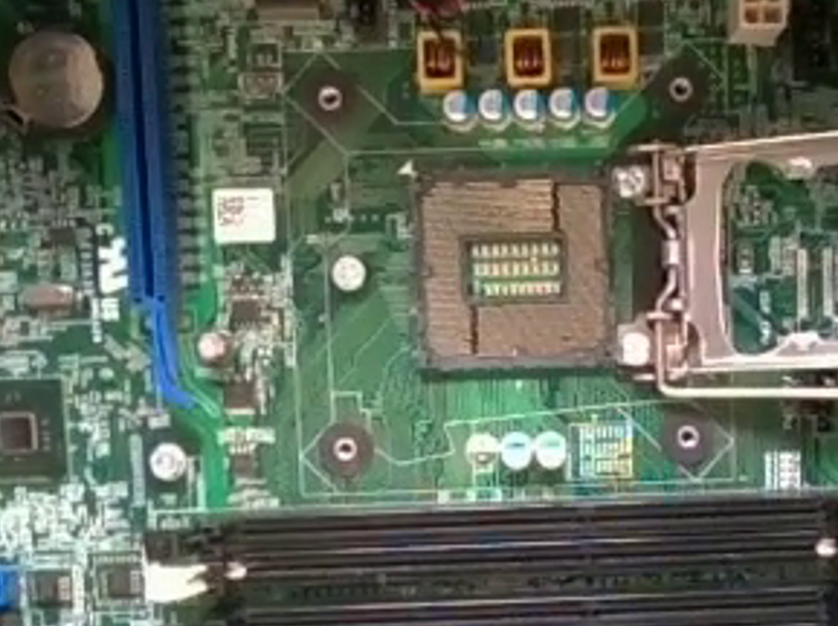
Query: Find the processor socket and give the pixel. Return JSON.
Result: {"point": [520, 268]}
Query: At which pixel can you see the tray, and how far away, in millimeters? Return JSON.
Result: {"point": null, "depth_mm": null}
